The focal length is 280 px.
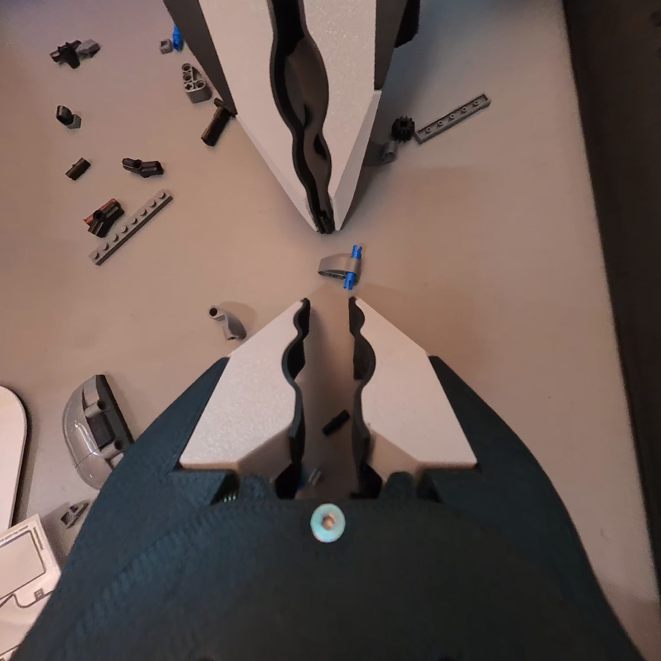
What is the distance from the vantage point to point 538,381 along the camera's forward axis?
0.463 ft

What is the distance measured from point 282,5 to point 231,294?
0.125 m

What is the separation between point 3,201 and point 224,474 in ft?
0.891

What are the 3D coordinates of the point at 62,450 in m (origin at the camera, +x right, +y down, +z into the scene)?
(-0.156, 0.070, 0.161)

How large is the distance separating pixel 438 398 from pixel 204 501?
0.062m

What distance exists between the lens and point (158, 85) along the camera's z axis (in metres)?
0.195

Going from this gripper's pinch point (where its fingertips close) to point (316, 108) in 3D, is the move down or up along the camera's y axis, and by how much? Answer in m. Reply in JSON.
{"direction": "up", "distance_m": 0.130}

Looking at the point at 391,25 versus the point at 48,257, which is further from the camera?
the point at 48,257

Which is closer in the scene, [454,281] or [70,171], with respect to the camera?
[454,281]

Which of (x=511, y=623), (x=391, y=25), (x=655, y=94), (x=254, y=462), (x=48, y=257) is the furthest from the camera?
(x=48, y=257)

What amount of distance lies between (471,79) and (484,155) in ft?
0.175

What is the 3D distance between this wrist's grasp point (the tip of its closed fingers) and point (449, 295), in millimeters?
65

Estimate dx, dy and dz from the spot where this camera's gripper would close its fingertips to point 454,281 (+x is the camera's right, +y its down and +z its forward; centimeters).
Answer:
(6.8, -1.2, 0.1)

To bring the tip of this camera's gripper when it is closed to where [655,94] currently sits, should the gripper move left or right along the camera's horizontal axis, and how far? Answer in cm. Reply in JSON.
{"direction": "right", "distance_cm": 16.2}

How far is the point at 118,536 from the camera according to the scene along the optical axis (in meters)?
0.051

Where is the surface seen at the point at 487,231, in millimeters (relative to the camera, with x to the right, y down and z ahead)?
(88, -55, 155)

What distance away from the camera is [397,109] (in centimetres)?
17.3

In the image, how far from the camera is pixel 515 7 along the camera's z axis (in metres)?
0.176

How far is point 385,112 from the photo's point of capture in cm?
17.4

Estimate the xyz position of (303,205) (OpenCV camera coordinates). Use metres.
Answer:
(-0.014, -0.066, 0.145)

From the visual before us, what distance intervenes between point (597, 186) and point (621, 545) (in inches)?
7.05

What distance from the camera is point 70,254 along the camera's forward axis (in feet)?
0.593

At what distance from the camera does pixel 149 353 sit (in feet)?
0.541

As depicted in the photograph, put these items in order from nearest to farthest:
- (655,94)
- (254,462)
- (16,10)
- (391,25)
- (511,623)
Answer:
(511,623) → (254,462) → (391,25) → (655,94) → (16,10)

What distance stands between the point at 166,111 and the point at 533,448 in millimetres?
304

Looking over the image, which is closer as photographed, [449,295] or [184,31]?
[184,31]

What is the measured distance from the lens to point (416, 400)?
3.06 inches
